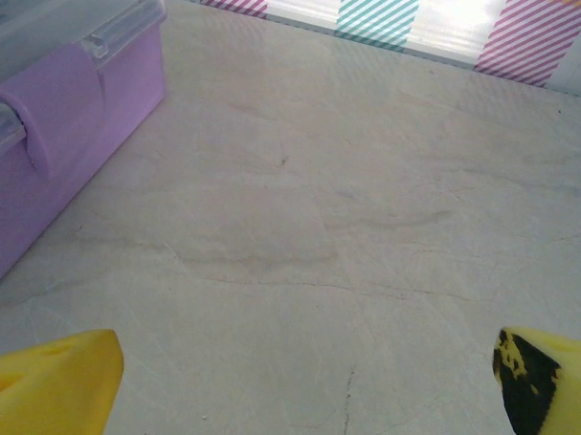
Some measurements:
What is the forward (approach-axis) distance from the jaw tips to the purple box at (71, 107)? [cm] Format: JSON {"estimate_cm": 12.1}
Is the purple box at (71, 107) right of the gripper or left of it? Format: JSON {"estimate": "left"}
